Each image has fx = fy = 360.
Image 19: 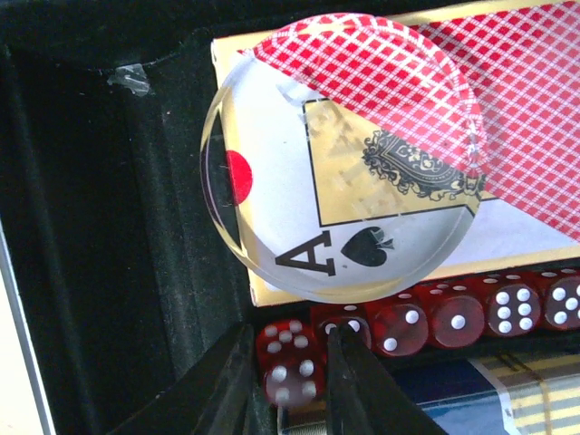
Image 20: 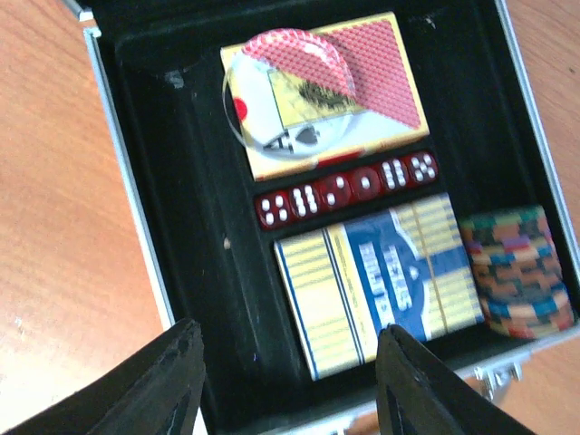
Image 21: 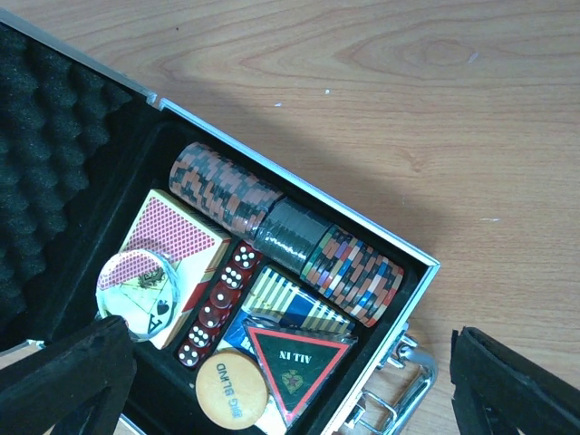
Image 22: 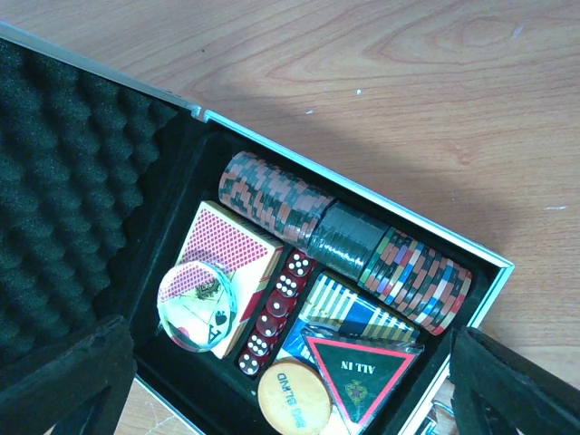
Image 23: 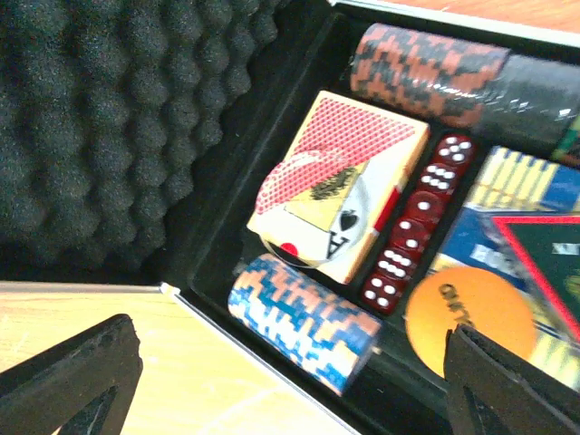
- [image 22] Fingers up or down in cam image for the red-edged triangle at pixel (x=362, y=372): Down.
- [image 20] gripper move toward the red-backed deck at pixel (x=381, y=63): 4 cm to the right, 6 cm up, 12 cm forward.
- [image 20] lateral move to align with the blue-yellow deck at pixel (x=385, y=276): 4 cm to the right.
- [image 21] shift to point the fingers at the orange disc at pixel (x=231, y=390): 4 cm to the left, 12 cm down.
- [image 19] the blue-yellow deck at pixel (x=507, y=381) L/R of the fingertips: Right.
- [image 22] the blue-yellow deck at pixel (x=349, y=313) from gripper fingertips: 12 cm.
